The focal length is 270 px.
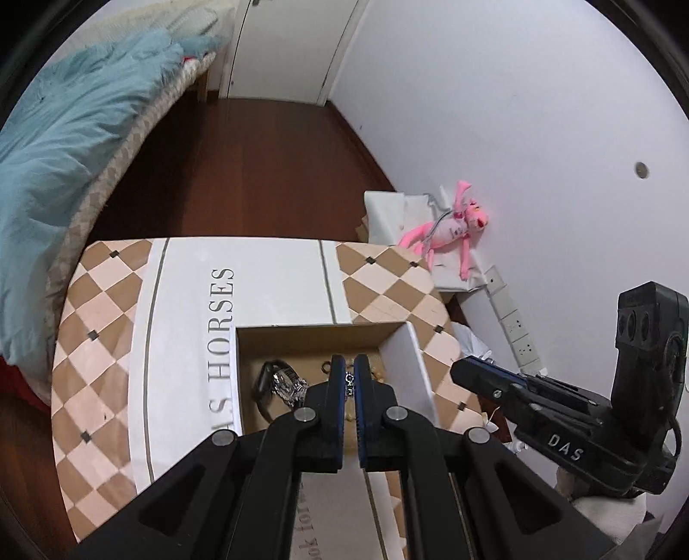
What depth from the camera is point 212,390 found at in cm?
23.3

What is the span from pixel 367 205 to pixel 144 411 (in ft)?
2.983

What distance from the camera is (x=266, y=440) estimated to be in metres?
0.065

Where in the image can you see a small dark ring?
(325, 368)

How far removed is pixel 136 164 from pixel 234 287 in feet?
4.213

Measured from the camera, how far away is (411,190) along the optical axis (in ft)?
3.779

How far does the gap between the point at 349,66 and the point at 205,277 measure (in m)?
2.127

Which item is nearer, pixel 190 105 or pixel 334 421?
pixel 334 421

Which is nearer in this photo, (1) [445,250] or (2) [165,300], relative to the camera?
(2) [165,300]

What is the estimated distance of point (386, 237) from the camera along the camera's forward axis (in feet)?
2.795

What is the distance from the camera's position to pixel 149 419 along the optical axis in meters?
0.188

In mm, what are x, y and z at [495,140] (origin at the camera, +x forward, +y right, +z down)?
(688, 512, -522)

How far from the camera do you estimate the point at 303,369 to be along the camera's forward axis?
0.278 meters

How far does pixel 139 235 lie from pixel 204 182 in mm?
395

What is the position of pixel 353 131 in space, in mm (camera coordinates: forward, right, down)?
(1580, 51, -1112)

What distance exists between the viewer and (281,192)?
43.61 inches

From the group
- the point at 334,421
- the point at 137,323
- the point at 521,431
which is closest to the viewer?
the point at 334,421

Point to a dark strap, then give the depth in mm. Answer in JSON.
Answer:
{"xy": [265, 378], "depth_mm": 230}

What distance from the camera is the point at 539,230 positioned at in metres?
0.621
